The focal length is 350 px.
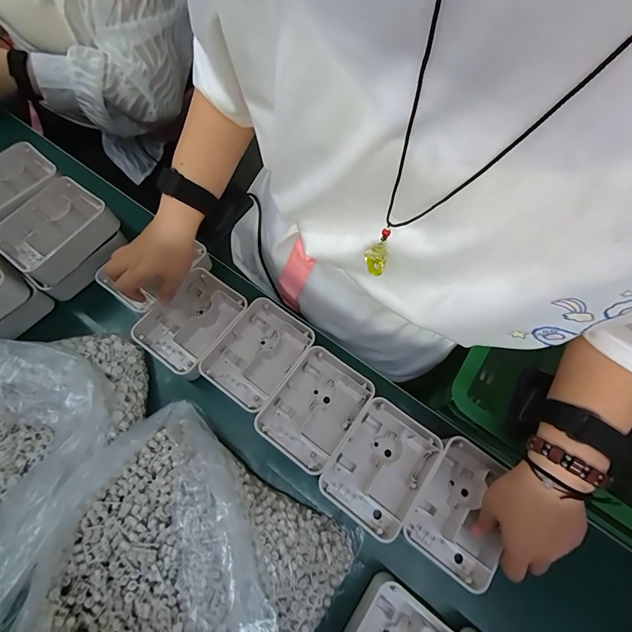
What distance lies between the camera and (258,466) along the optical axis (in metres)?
0.424

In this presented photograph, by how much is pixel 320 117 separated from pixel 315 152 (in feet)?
0.083

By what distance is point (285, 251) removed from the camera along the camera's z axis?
37.6cm

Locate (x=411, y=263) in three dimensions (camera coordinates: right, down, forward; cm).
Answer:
(6.6, -3.7, 24.2)

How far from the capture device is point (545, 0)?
0.395ft

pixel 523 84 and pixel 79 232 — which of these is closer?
pixel 523 84

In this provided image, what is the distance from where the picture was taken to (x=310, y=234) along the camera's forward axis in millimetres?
303

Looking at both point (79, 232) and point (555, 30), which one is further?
point (79, 232)

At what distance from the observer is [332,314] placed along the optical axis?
0.403 metres

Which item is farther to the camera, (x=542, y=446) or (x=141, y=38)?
(x=141, y=38)

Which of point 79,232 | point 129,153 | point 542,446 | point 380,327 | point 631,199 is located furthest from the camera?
point 129,153

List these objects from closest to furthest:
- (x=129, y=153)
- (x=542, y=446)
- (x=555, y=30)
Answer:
(x=555, y=30), (x=542, y=446), (x=129, y=153)

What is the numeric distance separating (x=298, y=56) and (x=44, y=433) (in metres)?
0.435

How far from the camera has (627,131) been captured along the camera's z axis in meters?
0.131

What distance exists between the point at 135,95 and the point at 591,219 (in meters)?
0.753

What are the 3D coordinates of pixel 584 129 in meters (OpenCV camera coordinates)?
(0.106, -0.074, 0.137)

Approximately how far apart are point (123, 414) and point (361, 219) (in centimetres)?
33.4

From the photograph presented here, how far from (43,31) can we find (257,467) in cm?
79.7

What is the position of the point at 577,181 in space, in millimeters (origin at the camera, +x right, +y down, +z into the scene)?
(114, -59, 151)

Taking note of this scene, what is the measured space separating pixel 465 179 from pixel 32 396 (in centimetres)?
46.1

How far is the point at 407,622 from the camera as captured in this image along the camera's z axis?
1.185 ft

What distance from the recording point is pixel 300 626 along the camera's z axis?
1.048ft

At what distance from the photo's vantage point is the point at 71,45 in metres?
0.599
